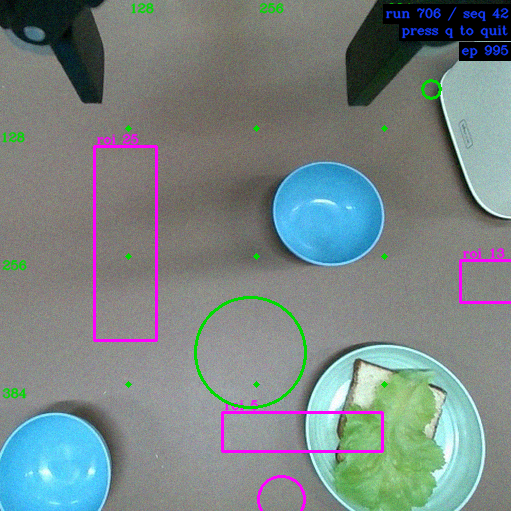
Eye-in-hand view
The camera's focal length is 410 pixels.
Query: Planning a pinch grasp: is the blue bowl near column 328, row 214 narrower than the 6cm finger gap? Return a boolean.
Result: False
